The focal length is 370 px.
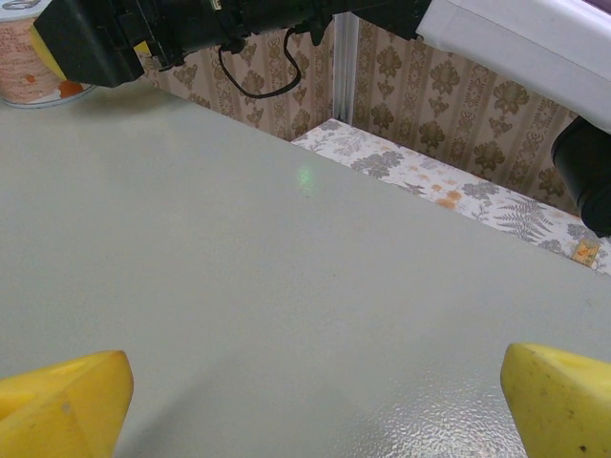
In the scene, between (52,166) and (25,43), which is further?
(25,43)

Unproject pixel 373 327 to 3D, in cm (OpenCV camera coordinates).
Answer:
(2.6, 3.9, 14.7)

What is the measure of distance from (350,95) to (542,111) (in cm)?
45.7

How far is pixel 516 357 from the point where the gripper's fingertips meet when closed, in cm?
4.8

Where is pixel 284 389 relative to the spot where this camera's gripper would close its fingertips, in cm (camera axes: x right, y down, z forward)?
(-1.0, 2.2, 3.7)

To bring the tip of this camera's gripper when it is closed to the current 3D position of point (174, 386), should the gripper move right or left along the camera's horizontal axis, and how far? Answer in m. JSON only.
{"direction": "left", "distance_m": 0.050}

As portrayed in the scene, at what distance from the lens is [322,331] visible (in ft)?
0.482

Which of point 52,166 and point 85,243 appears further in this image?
point 52,166

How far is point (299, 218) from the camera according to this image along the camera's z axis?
0.638 feet

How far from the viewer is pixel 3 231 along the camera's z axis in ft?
0.630

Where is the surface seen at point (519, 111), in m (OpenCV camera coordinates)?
(0.415, -0.233, 0.725)

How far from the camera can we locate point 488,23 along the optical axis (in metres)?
0.241

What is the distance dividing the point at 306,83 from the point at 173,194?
0.757 metres

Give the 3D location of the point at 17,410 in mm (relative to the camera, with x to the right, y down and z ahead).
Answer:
(-51, 32, 65)

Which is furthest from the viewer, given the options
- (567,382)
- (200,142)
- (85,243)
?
(200,142)

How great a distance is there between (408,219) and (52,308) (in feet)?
0.554

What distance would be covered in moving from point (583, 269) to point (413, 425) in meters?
0.110

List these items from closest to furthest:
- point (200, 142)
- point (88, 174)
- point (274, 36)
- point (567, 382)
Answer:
point (567, 382), point (88, 174), point (200, 142), point (274, 36)

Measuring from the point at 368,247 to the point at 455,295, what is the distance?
44 millimetres

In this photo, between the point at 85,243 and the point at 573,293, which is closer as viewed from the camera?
the point at 573,293

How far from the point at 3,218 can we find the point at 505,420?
0.827 ft

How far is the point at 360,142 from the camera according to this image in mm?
908

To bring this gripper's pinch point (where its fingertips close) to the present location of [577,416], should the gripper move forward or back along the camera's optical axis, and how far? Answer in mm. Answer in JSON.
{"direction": "back", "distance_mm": 25}

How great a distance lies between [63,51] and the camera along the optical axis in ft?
0.820

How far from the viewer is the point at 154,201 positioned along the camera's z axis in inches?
8.18

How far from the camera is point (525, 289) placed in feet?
0.520

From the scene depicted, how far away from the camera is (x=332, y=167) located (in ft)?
0.742
